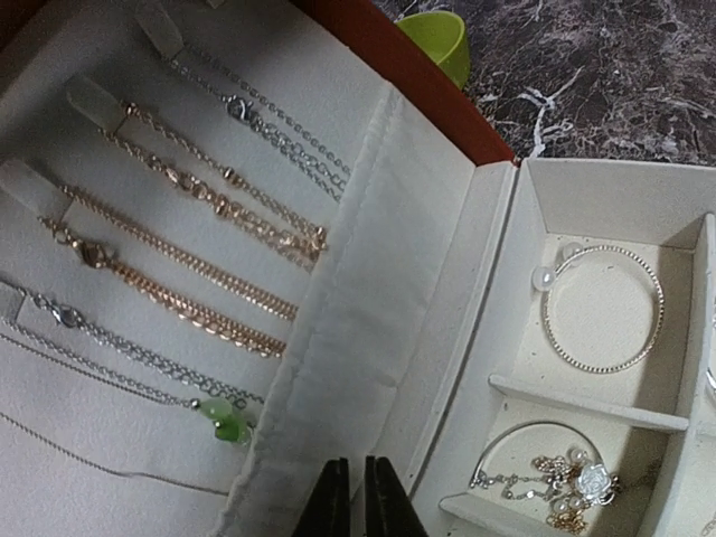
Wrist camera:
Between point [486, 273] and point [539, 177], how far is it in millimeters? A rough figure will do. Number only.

52

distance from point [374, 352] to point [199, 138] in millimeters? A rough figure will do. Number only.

87

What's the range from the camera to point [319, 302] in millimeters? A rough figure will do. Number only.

116

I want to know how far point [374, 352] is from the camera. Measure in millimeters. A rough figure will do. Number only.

128

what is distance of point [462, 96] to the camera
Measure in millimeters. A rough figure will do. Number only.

128

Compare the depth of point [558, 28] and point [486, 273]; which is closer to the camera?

point [486, 273]

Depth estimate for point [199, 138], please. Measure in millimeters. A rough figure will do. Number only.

93

